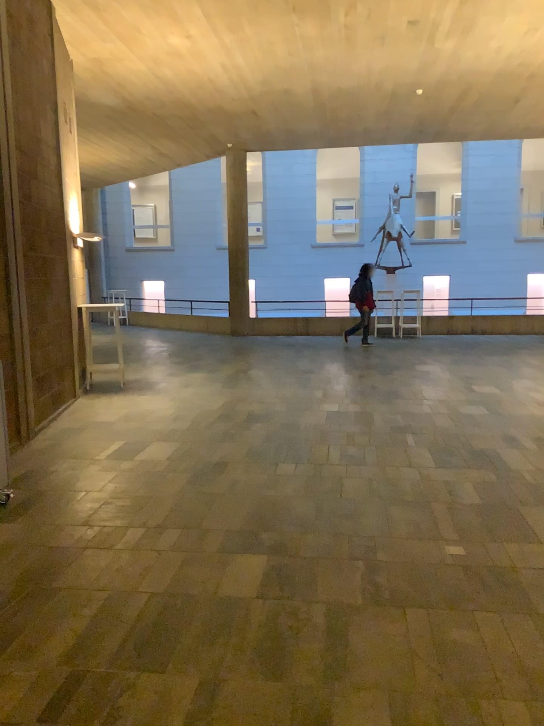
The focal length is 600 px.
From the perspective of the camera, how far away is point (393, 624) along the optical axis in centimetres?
265

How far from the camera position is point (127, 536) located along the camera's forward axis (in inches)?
141

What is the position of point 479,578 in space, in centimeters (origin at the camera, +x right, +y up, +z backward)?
(105, -113, -305)

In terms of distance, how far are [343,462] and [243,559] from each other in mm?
1804

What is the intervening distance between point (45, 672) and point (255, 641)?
841mm

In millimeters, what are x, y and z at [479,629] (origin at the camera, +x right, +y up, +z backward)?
(902, -1189, -2607)

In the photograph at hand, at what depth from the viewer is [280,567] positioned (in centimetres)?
320

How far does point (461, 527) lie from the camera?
12.0 feet

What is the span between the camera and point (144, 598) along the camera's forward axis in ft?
9.48

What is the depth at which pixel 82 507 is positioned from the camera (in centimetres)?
402

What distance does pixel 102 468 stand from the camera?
15.8 ft

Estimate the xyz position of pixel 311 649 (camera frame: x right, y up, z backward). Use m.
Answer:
(0.17, -1.21, -2.48)

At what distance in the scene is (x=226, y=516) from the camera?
3885 mm

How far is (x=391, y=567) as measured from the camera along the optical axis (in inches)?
125

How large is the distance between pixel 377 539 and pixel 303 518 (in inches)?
20.5

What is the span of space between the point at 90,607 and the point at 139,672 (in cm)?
58
